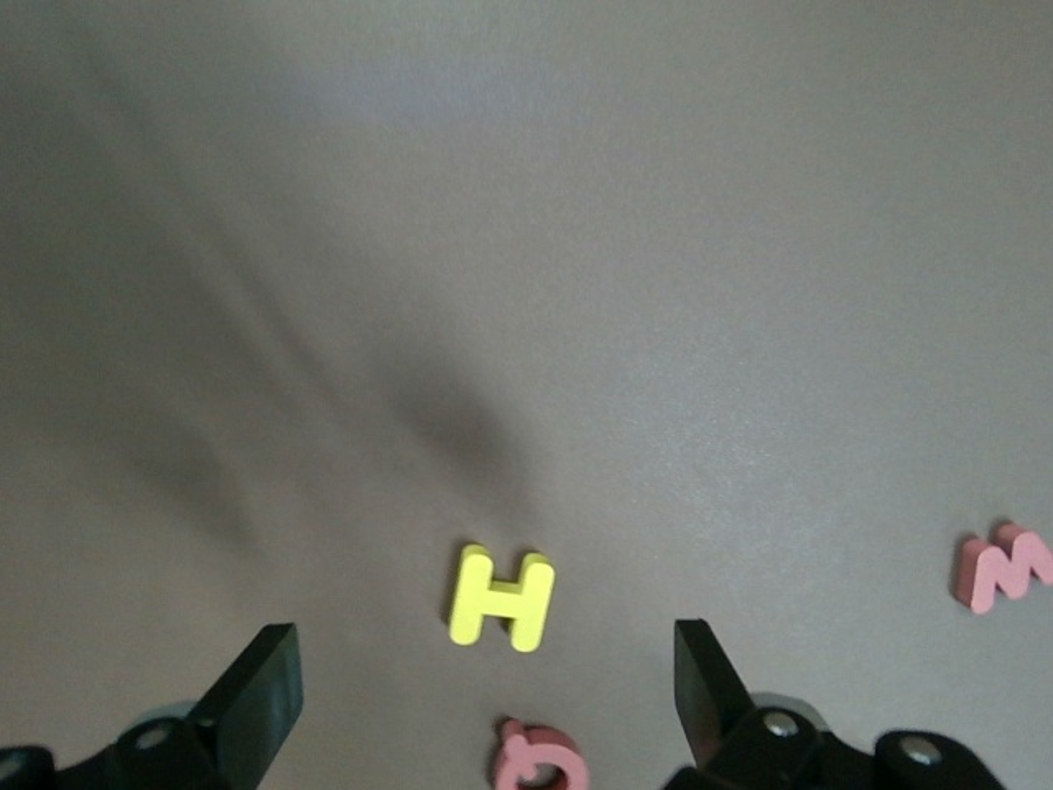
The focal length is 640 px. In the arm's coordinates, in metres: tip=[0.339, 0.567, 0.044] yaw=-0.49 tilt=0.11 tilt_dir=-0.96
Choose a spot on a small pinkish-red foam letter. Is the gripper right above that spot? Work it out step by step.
Small pinkish-red foam letter: at (1004, 566)
Going straight down, the gripper lands at: (482, 562)
Offset right in the image ≈ 0.190 m
Offset up in the image ≈ -0.016 m
Image right, in the arm's axes = (cos(yaw), sin(yaw)) = (cos(-0.49), sin(-0.49)) = (0.882, -0.471)
Image up, in the arm's axes = (-sin(yaw), cos(yaw)) = (0.471, 0.882)
Move = offset right × image right + offset up × image up = 0.190 × (0.882, -0.471) + (-0.016) × (0.471, 0.882) = (0.160, -0.104) m
Goal = tip + move = (0.339, 0.567) + (0.160, -0.104) = (0.499, 0.463) m
Length of the move = √(0.160² + (-0.104)²) = 0.191 m
Lined up (within 0.02 m)? 0.191 ≥ 0.02, so no
